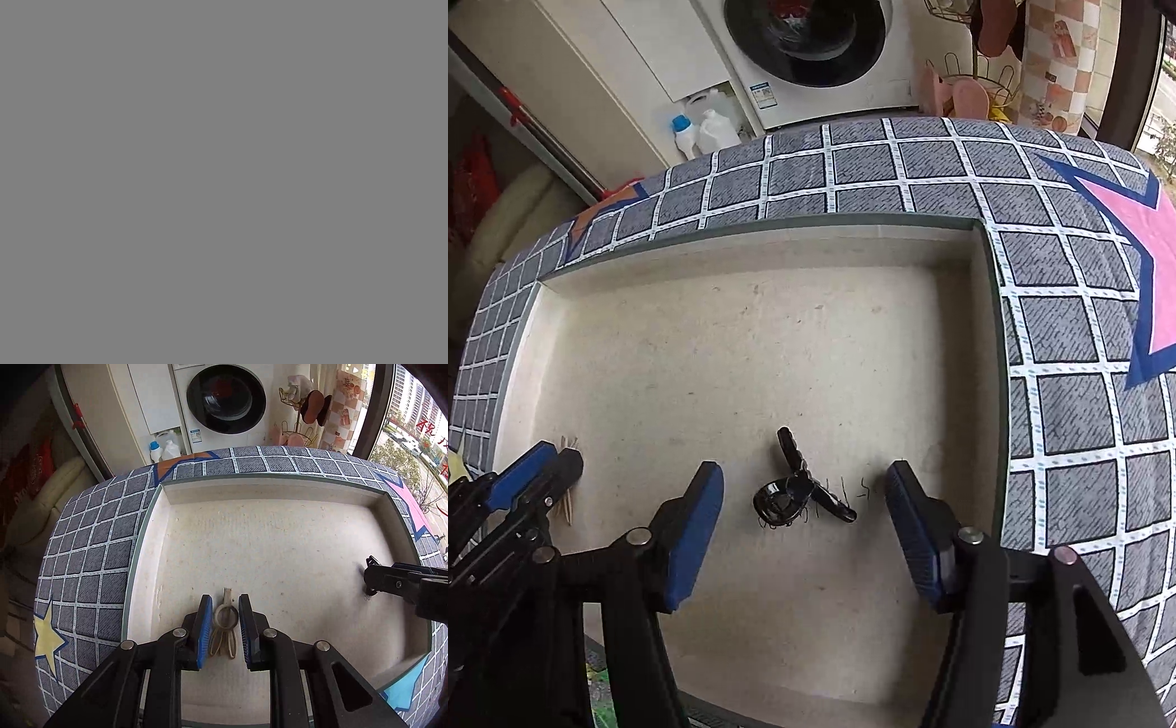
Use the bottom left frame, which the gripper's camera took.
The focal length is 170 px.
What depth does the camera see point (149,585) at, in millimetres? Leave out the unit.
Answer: 139
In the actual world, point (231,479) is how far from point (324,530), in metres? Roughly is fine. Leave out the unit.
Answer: 0.11
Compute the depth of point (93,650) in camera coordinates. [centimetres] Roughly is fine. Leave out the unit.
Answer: 12
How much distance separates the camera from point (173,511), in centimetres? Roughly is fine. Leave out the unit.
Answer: 18
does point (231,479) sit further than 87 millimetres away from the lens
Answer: yep
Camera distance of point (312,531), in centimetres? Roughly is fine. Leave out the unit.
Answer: 16
